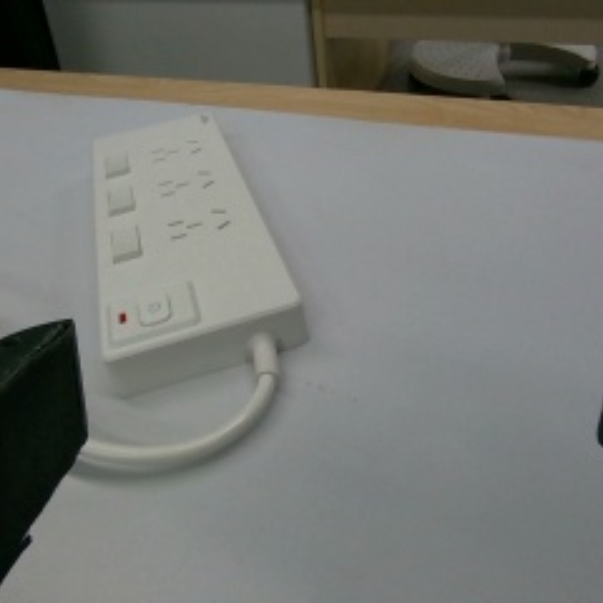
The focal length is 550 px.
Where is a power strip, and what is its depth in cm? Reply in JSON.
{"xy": [197, 287], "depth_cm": 24.3}
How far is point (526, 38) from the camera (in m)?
1.256
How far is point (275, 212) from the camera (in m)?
0.324
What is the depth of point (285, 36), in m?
1.449
